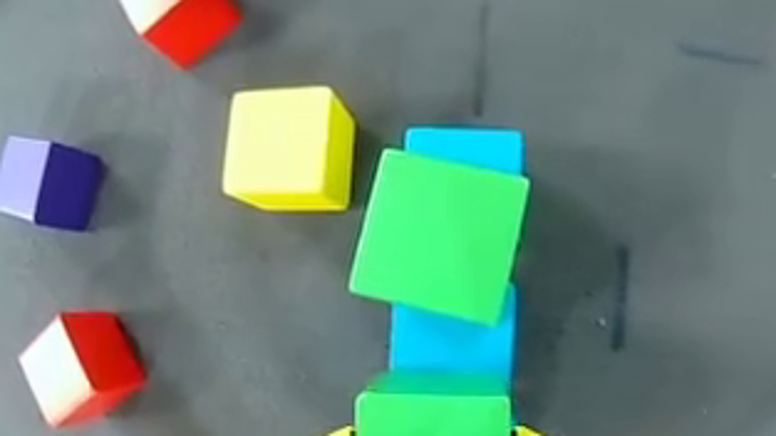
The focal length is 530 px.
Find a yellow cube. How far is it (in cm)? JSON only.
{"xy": [291, 137], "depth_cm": 13.4}
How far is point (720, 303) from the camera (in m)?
0.15
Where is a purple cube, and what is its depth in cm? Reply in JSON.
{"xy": [48, 182], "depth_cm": 14.2}
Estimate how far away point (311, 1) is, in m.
0.17
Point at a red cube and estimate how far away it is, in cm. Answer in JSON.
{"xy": [174, 3], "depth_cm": 14.2}
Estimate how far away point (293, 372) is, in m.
0.16
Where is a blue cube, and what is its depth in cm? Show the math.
Pixel: (432, 343)
Endpoints: (390, 338), (514, 338)
Apparent size = 514 - 390 = 124 px
Real size ≈ 3.0 cm
Depth = focal length * real size / apparent size = 530 * 3.0 / 124 = 12.8 cm
